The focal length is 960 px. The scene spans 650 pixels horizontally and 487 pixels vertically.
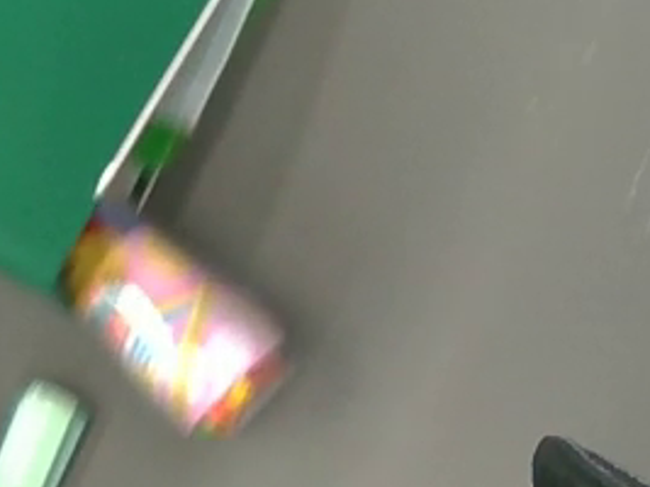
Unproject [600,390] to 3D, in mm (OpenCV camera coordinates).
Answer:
(102, 55, 357)

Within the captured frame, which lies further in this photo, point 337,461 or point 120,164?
point 337,461

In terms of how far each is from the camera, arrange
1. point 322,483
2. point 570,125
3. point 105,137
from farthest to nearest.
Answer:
1. point 570,125
2. point 322,483
3. point 105,137

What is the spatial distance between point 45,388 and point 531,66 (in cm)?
21.8

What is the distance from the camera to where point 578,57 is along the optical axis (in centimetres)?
37.2

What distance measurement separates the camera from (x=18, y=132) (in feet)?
0.945

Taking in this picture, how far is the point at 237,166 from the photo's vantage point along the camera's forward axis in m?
0.359

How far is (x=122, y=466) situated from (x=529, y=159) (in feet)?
0.622

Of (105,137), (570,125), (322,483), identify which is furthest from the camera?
(570,125)

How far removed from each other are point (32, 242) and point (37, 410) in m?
0.080

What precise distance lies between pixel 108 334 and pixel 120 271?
0.076 feet

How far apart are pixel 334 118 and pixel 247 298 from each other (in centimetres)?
7.5

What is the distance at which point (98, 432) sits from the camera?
344 millimetres

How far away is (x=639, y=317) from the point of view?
0.361m

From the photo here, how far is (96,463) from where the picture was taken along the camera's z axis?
342 millimetres

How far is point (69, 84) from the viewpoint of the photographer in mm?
294

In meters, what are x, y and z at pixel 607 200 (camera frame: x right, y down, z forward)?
(0.105, -0.015, 0.366)

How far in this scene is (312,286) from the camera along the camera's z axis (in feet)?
1.166

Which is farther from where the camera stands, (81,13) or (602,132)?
(602,132)

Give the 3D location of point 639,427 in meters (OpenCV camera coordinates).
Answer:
(0.116, 0.069, 0.356)

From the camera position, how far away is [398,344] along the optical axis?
0.355 m

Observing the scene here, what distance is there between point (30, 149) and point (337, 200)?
0.119m

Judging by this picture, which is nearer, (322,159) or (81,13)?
(81,13)
